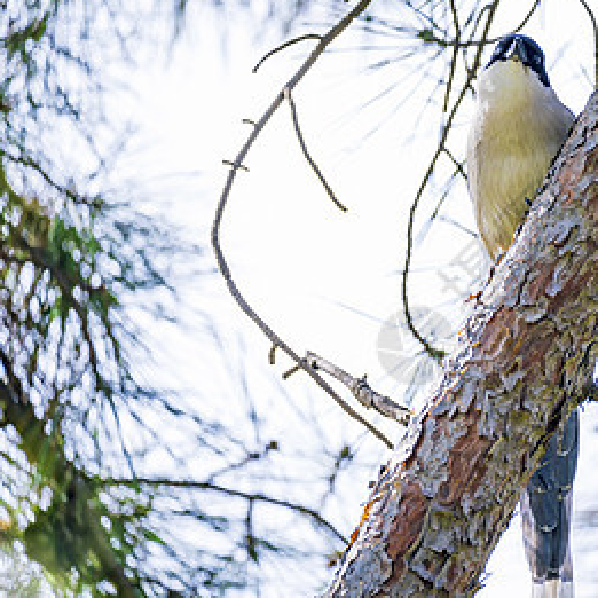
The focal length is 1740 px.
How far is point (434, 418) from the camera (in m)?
0.911
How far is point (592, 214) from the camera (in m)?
0.931
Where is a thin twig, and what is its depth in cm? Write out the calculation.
Position in the image: (237, 493)
Opposite edges: (104, 480), (347, 537)
Size in pixels = √((347 - 104)² + (537 - 480)²) = 250 px
Actual size ≈ 16.1 cm
Depth = focal length × actual size / size in pixels = 1740 × 16.1 / 250 = 112.1 cm
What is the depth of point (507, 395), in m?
0.910
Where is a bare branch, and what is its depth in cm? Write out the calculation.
Position in the image: (360, 390)
Opposite edges: (305, 356), (408, 418)
Size in pixels = √((408 - 305)² + (418 - 356)²) = 120 px
Actual size ≈ 7.0 cm
Depth = focal length × actual size / size in pixels = 1740 × 7.0 / 120 = 101.5 cm
